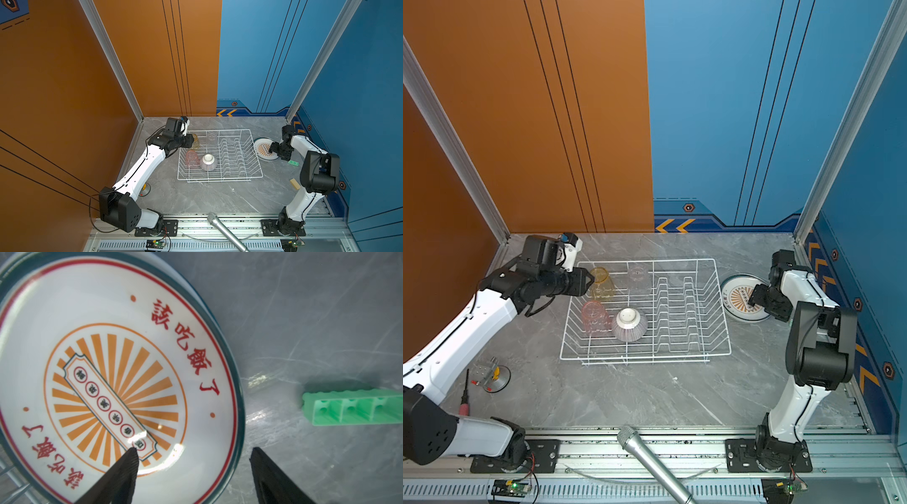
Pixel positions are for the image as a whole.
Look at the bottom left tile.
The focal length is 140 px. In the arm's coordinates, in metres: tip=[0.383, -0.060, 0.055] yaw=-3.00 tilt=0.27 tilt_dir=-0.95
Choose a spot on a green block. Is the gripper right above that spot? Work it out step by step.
Green block: at (353, 409)
Going straight down, the gripper lands at: (196, 445)
Offset right in the picture ~ 0.118 m
Offset up in the picture ~ 0.021 m
Picture right, in the arm's axes = (cos(yaw), sin(yaw)) = (cos(-3.00), sin(-3.00)) = (-0.990, -0.141)
Picture up, in the arm's axes = (-sin(yaw), cos(yaw)) = (0.141, -0.990)
Move = offset right * picture right + offset up * picture up = 0.118 * (-0.990, -0.141) + 0.021 * (0.141, -0.990) = (-0.114, -0.037) m
New position = tip + move = (0.383, -0.060) + (-0.114, -0.037) = (0.269, -0.097) m
Length of the move = sqrt((-0.114)**2 + (-0.037)**2) = 0.120 m
Lined up (within 0.02 m)? 0.120 >= 0.02, so no
